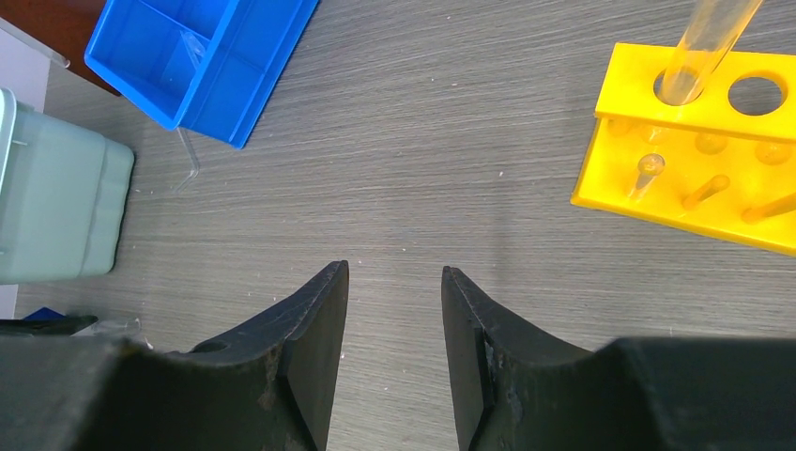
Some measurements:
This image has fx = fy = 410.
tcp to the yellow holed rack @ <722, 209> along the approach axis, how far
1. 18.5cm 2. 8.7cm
2
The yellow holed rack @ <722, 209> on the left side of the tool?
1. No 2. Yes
1
